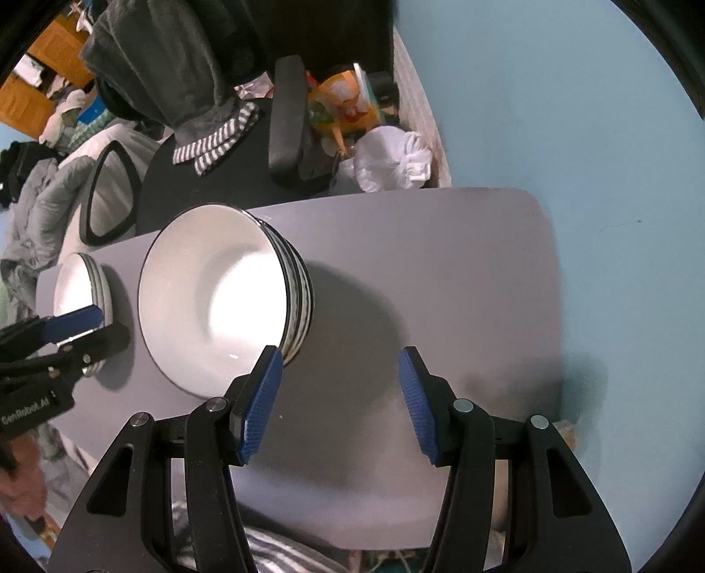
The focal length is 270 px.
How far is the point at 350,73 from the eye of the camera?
1.921 ft

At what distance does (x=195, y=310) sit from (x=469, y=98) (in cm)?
43.3

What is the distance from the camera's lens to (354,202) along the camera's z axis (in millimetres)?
226

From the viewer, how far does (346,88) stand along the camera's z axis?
0.60 m

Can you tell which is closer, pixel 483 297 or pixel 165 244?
pixel 165 244

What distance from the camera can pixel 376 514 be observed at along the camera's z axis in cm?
20.0

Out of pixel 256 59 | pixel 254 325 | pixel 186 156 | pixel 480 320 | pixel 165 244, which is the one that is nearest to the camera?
pixel 165 244

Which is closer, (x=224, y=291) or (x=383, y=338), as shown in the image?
(x=224, y=291)

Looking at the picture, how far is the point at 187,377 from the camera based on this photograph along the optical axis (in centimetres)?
14.9

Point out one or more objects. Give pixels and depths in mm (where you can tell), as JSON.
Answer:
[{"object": "plates", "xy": [75, 287]}, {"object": "bowls", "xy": [220, 299], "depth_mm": 186}]

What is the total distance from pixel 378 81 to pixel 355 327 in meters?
0.93

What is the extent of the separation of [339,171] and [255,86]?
1.981ft

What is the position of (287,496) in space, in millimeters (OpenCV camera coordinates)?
(-55, 216, 214)

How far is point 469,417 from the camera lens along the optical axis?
0.07m

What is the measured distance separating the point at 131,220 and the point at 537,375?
84.5 centimetres

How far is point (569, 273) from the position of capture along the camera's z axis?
177 millimetres

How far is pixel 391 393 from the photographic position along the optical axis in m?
0.21

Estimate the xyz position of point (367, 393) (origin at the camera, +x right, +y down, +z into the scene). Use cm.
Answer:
(2.2, 8.9, 21.2)
